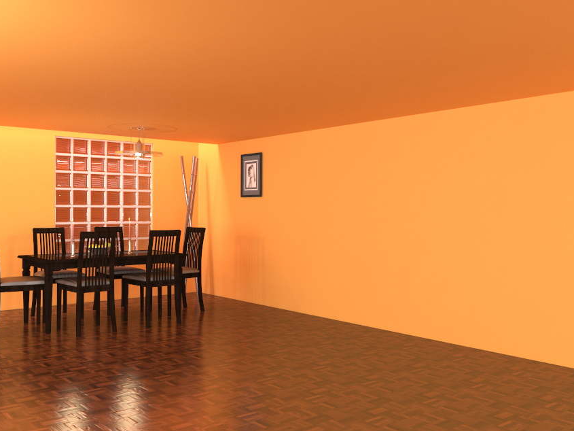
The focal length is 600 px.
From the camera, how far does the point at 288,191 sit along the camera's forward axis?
5858 mm

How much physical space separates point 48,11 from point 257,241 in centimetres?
415

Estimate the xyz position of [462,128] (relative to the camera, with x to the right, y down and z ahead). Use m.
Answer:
(1.27, -0.62, 4.33)

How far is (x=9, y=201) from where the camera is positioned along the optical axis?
583cm

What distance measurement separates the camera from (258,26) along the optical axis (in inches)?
96.3

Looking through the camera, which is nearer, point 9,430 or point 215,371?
point 9,430

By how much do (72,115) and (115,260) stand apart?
1.23 meters

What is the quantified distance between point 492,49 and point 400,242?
2.23 m

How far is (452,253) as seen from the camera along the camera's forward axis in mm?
4403

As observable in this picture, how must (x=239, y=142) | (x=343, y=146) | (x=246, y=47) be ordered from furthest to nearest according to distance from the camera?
(x=239, y=142), (x=343, y=146), (x=246, y=47)

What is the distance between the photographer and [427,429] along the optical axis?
2.68 meters

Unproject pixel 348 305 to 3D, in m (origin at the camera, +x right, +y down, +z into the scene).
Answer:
(0.54, 0.78, 5.23)

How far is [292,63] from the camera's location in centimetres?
305

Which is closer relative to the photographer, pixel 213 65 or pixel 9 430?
pixel 9 430

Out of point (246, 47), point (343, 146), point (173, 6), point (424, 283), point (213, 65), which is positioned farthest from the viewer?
point (343, 146)

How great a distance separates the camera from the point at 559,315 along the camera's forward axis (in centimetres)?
379

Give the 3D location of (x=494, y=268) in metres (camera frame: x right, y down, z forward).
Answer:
(1.42, 0.37, 4.14)

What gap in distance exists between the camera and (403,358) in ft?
13.0

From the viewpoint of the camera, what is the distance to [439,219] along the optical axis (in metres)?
4.49

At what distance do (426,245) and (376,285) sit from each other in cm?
61

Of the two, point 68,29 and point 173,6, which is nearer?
point 173,6

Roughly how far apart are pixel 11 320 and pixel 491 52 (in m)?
4.50

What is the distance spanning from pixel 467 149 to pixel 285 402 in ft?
7.52
